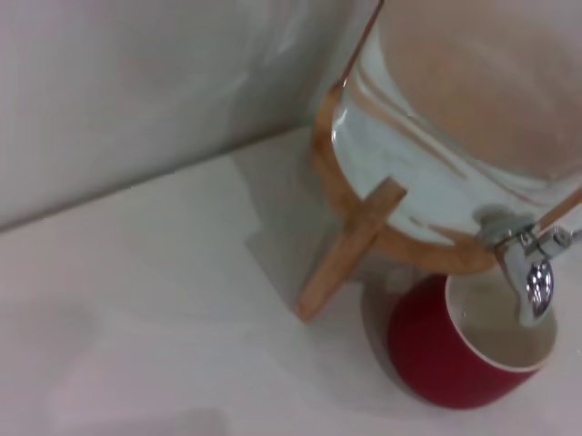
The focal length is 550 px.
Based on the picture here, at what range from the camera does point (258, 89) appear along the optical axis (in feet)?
1.352

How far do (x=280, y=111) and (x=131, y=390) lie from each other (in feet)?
0.796

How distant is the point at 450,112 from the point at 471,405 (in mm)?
195

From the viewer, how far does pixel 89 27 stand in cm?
28.3

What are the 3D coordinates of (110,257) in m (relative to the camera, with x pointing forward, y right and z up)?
(0.384, -0.120, -0.026)

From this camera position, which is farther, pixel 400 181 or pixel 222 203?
pixel 222 203

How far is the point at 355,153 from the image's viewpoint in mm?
347

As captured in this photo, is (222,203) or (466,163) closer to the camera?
(466,163)

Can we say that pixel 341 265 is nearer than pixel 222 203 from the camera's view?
Yes

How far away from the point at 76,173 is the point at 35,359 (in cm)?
12.2

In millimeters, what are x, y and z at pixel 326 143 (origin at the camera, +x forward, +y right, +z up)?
(351, 27, 49)

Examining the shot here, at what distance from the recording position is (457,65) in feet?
1.013

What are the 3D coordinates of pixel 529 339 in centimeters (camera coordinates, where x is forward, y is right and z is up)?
(35.2, 15.4, -7.5)

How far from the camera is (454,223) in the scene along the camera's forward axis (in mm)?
332

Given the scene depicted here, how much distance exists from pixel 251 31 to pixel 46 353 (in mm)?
238

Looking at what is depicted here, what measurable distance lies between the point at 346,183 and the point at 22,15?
7.56 inches

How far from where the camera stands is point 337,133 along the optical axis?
0.354 meters

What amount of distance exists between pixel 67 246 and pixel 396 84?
24.1 cm

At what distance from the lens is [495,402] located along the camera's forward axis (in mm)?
400

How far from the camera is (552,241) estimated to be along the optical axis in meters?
0.284

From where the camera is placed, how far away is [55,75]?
0.297 metres
